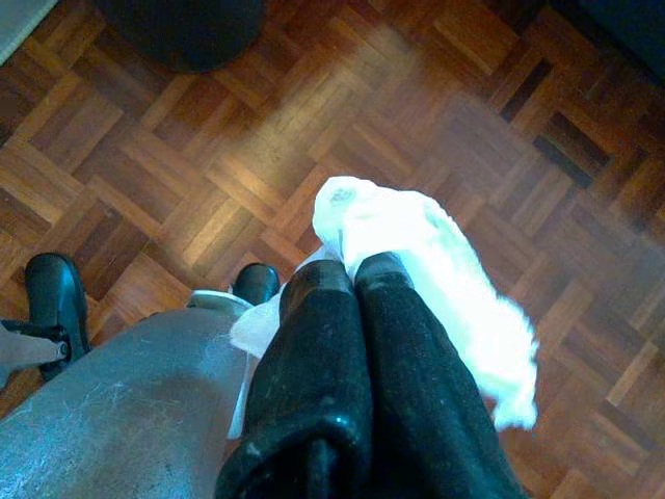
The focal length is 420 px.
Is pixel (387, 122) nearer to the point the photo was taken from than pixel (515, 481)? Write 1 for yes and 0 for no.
0
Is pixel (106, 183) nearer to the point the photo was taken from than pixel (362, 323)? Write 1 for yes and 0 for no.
0
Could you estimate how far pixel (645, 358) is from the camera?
From where the picture was taken, pixel (645, 358) is about 28.2 inches away.
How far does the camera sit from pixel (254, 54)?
Judging by eye, pixel (254, 54) is 25.6 inches from the camera.
